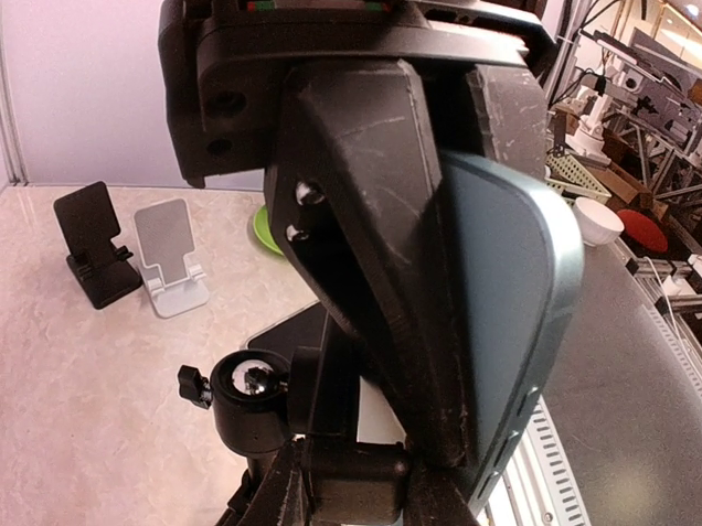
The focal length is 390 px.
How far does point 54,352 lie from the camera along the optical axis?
33.1 centimetres

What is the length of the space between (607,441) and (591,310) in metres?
0.240

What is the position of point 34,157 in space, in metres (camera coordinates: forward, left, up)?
(0.570, 0.621, 0.208)

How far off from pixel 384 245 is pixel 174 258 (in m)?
0.396

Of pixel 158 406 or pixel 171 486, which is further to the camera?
pixel 158 406

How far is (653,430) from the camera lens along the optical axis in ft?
1.227

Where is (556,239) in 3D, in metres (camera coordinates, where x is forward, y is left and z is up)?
(0.046, -0.027, 0.003)

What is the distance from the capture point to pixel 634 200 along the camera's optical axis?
238.2 centimetres

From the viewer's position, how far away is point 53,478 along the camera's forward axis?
237 mm

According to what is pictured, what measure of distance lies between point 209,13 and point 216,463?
1.101 ft

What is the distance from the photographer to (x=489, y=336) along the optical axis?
0.060 metres

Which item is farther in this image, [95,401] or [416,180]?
[95,401]

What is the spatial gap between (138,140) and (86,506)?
0.586 m

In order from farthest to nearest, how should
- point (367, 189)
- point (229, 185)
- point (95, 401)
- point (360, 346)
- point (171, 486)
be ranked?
point (229, 185)
point (95, 401)
point (171, 486)
point (360, 346)
point (367, 189)

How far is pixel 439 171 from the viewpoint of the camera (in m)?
0.063

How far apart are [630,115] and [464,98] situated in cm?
444.9

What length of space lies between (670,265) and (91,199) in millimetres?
1060

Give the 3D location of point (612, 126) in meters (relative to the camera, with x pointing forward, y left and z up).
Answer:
(3.320, -2.765, 1.450)

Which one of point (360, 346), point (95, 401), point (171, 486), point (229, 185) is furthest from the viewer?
point (229, 185)

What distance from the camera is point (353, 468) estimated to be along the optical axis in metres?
0.075

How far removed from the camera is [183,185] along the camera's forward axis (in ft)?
2.219

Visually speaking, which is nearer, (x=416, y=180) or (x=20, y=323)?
(x=416, y=180)

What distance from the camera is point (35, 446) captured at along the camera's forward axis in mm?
252
